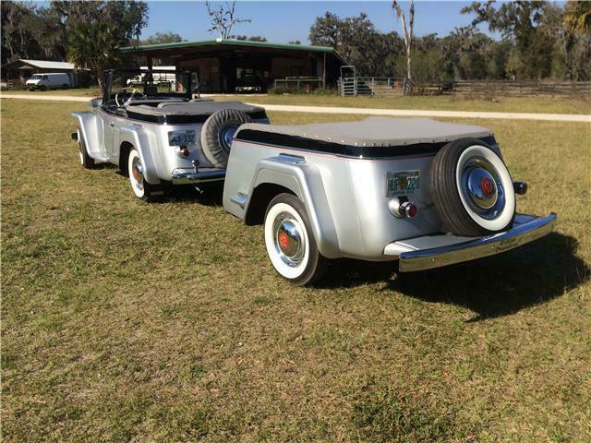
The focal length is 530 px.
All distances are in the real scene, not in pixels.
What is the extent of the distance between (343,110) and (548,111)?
7658 mm

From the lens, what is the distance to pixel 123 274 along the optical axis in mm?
4414

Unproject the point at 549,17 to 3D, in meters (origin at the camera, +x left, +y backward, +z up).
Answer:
(-22.78, -47.19, 18.24)

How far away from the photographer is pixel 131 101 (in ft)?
24.1

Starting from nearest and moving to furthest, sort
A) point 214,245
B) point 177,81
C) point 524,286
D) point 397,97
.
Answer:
point 524,286, point 214,245, point 177,81, point 397,97

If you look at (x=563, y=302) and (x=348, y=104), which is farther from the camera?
(x=348, y=104)

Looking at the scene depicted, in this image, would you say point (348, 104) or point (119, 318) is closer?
point (119, 318)

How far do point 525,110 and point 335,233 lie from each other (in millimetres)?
19306

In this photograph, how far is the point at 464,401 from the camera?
9.05 ft

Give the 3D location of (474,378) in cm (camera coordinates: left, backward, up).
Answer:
(-100, -295, -88)

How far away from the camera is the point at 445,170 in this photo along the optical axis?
3334 millimetres

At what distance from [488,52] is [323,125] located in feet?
220

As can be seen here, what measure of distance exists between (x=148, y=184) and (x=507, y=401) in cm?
472

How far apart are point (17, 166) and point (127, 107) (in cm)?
337

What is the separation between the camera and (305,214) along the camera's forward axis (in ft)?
12.2

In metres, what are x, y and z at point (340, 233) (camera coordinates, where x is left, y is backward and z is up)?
(-0.29, -3.47, -0.08)

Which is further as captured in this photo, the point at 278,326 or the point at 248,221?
the point at 248,221

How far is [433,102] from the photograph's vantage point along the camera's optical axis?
25250 mm

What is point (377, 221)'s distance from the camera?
3316mm

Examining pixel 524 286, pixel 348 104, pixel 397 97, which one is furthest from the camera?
pixel 397 97

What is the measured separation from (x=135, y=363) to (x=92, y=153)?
551 cm

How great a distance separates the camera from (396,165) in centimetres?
335

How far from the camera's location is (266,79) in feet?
130
